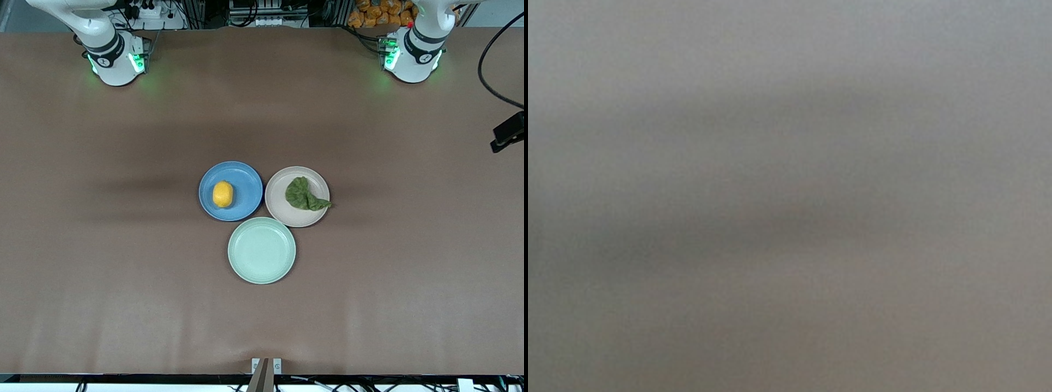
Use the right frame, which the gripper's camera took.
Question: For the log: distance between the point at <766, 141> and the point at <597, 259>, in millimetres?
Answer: 189 mm or so.

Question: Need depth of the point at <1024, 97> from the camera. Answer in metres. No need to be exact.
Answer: 0.54 m.

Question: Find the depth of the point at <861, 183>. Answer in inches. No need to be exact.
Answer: About 23 in from the camera.

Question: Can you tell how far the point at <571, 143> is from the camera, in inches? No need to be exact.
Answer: 24 in, roughly.

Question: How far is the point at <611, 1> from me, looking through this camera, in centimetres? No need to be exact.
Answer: Estimated at 57 cm.

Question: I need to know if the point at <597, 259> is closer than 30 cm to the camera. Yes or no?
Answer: no

